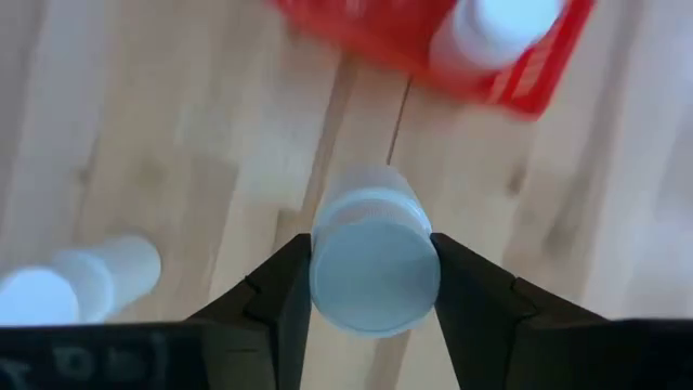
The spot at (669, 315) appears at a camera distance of 23.1 cm.
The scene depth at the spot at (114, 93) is 21.3 cm.
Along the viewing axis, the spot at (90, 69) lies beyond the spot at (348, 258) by 11.9 cm.
